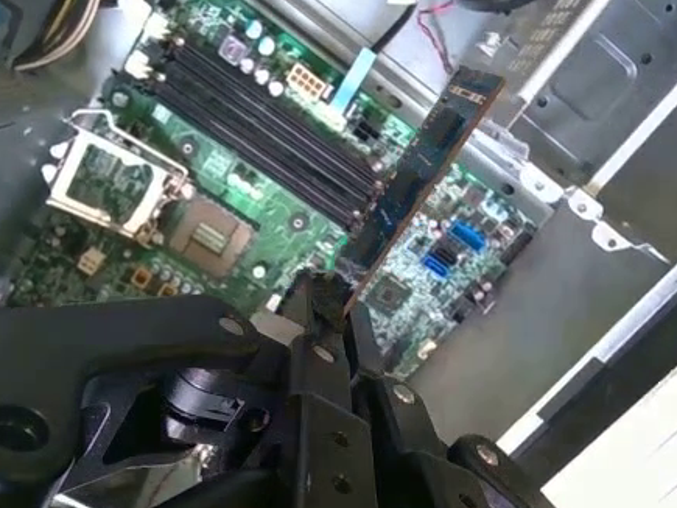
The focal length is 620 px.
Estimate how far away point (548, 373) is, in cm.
25.8
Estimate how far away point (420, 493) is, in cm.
9.2
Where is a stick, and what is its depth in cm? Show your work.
Pixel: (428, 173)
Edge pixels: (347, 281), (482, 73)
Apparent size = √((482 - 347)² + (281 - 73)²) = 248 px
Real size ≈ 5.7 cm
Distance = focal length · real size / apparent size = 620 · 5.7 / 248 = 14.2 cm
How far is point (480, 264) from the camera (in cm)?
37.2
